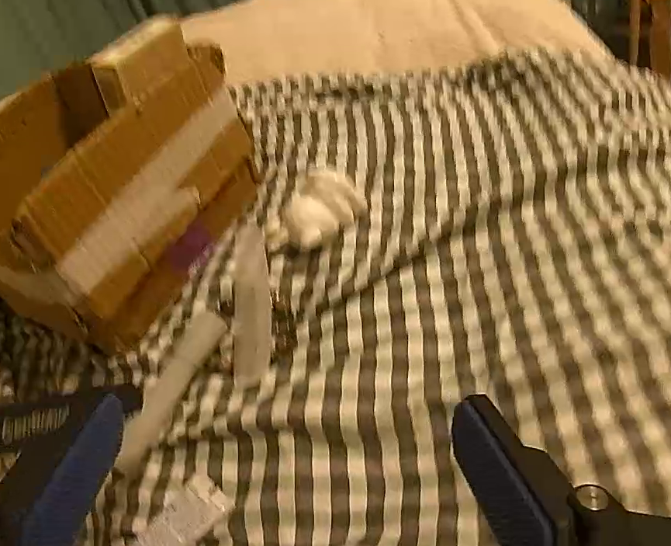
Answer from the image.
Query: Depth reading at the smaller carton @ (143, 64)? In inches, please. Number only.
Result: 11.0
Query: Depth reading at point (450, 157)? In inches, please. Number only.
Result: 14.3
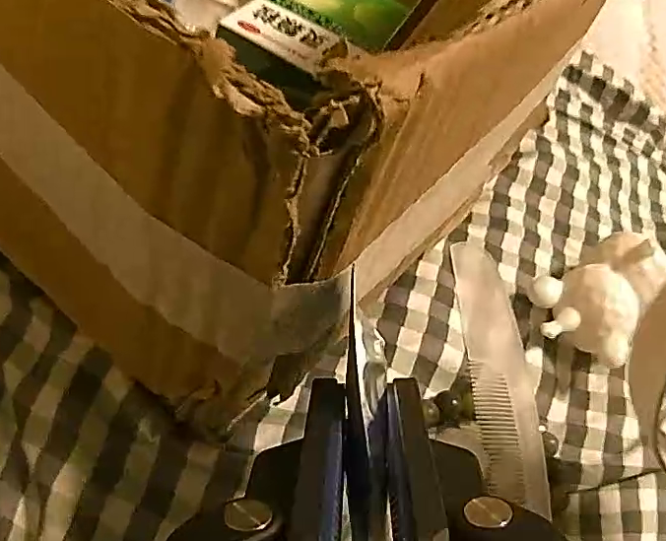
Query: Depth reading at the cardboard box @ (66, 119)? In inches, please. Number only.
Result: 4.2
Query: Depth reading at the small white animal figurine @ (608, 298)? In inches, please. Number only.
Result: 9.4
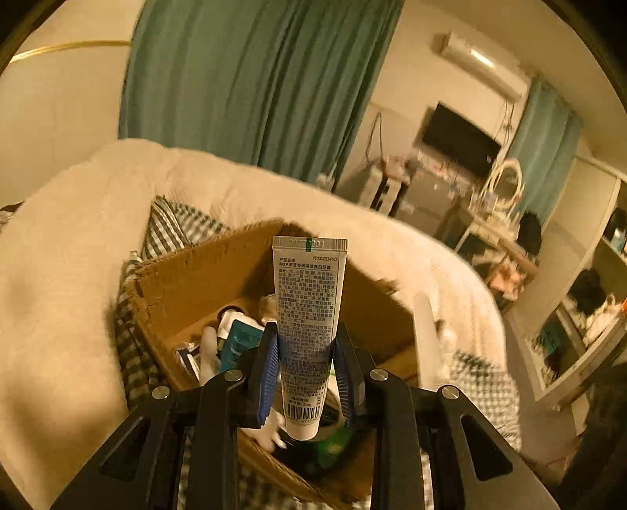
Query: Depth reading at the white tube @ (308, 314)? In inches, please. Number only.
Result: 4.0
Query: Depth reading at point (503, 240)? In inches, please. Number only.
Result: 50.9
